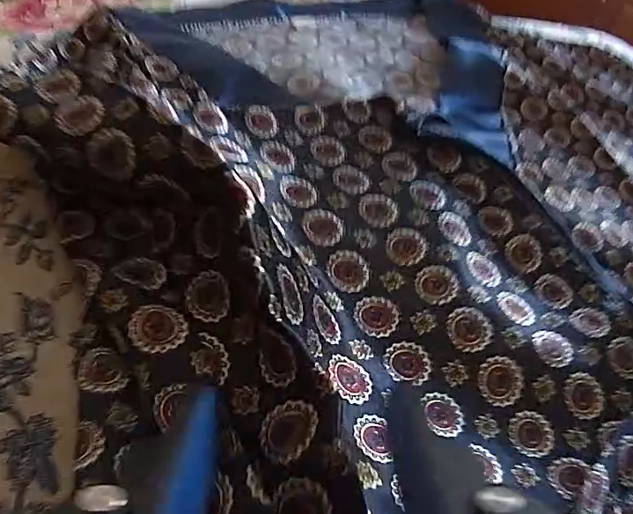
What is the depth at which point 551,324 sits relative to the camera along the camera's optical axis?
0.175 meters

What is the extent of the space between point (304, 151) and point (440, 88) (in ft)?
0.342

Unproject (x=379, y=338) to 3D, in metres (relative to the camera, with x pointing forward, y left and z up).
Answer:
(0.163, -0.019, -0.025)

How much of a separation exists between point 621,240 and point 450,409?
0.126 metres

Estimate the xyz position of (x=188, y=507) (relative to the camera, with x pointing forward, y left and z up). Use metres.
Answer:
(0.081, 0.021, -0.041)

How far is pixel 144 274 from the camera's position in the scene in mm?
155

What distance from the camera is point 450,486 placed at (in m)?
0.082

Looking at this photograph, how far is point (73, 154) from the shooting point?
0.161m

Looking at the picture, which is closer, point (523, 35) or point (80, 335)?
point (80, 335)

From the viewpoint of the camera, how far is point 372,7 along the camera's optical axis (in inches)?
13.13

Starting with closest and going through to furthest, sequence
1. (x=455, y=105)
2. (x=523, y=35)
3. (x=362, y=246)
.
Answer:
(x=362, y=246) → (x=455, y=105) → (x=523, y=35)

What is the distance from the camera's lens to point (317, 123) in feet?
0.749

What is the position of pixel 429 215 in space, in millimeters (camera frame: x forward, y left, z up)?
(201, -42, 16)

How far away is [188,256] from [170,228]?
0.041 ft

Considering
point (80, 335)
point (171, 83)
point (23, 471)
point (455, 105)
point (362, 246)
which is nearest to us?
point (23, 471)

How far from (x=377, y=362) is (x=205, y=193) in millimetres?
70

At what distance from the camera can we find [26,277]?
6.12 inches

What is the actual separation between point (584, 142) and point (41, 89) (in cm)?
25.8

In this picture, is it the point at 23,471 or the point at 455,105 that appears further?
the point at 455,105

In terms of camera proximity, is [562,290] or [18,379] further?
[562,290]

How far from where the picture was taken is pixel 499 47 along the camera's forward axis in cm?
30.8

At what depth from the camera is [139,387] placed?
13.4 centimetres
